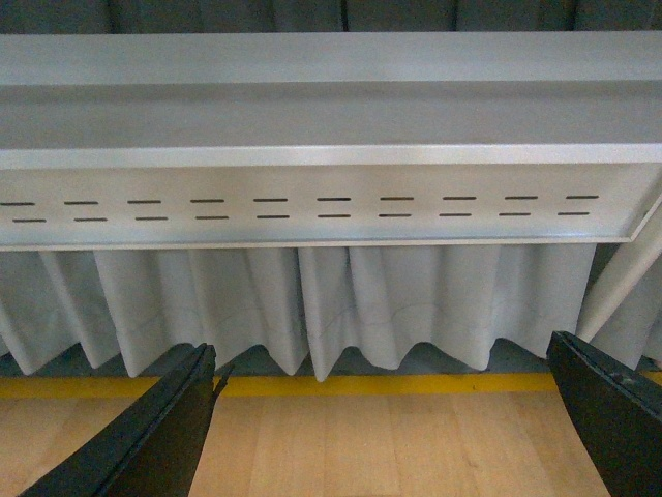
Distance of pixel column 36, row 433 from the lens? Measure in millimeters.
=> Around 758 millimeters.
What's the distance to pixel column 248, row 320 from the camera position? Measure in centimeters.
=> The camera is 77.8 centimeters from pixel column 248, row 320.
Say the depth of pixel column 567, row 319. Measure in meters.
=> Looks like 0.689 meters.
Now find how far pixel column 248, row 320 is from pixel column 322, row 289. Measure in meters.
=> 0.182 meters or so.
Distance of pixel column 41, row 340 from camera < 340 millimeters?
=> No
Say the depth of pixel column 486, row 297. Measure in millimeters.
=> Roughly 693 millimeters.
